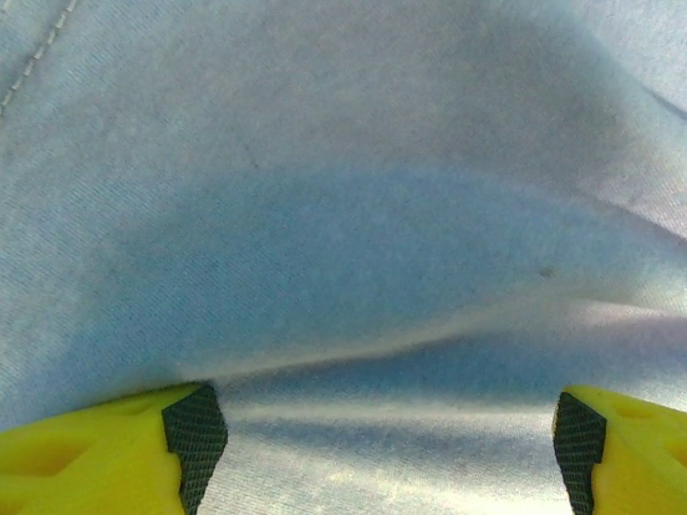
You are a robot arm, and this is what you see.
the lightly wrinkled cloth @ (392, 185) camera range: 98mm.
the lightly wrinkled cloth alignment move from the tool axis: 2mm right; 37mm up.
